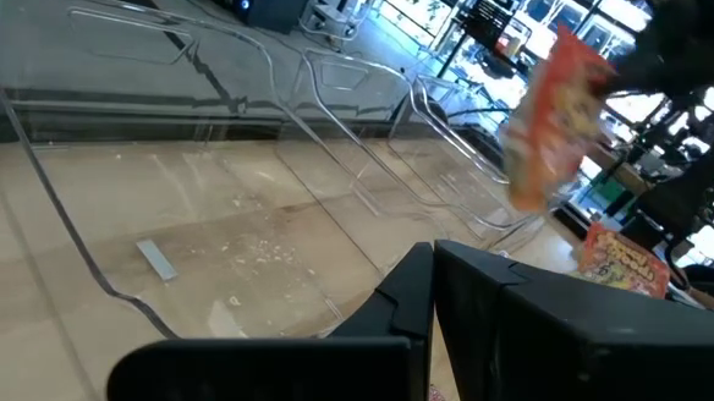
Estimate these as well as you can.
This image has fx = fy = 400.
> Needed: the hand-frame displacement taking the fingertips to the packet at pixel 553,130. Tell me briefly.
10.0 cm right, 0.1 cm up and 17.8 cm forward.
